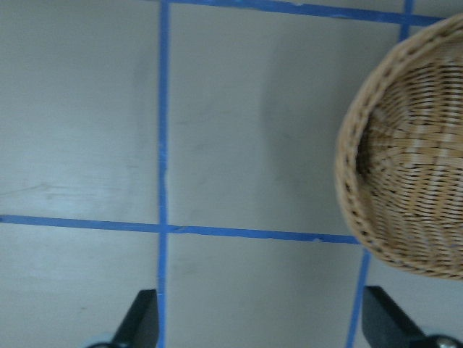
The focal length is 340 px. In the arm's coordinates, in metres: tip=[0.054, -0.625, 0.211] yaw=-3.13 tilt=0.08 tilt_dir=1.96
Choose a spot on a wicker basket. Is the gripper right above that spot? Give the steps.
Wicker basket: at (399, 159)
Spot straight below the gripper: (238, 191)
Gap right in the picture ≈ 0.169 m
Gap up in the picture ≈ 0.032 m
Picture right, in the arm's axes = (cos(yaw), sin(yaw)) = (cos(-3.13), sin(-3.13)) = (-1.000, -0.012)
Picture up, in the arm's axes = (-sin(yaw), cos(yaw)) = (0.012, -1.000)
Move = gap right * picture right + gap up * picture up = 0.169 * (-1.000, -0.012) + 0.032 * (0.012, -1.000) = (-0.169, -0.034) m
New position = tip + move = (0.054, -0.625) + (-0.169, -0.034) = (-0.115, -0.659) m
Distance to move = sqrt((-0.169)^2 + (-0.034)^2) = 0.172 m
Lined up (within 0.02 m)? 0.172 >= 0.02, so no
